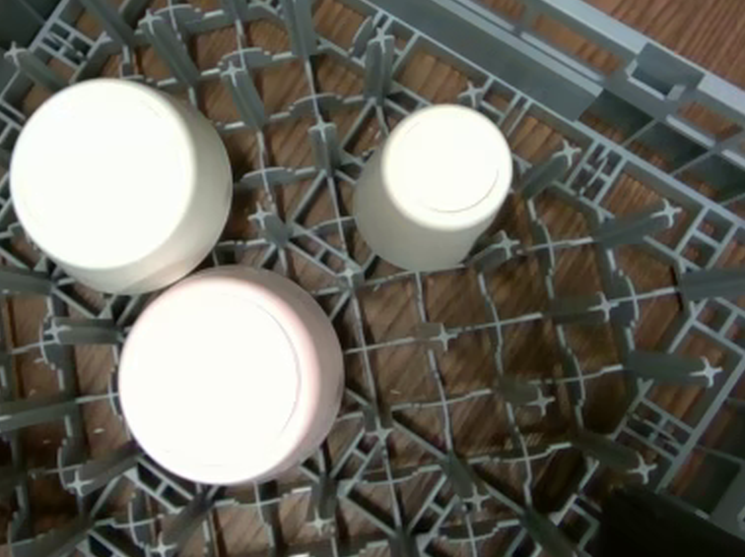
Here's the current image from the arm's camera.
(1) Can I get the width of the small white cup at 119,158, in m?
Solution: About 0.113 m.
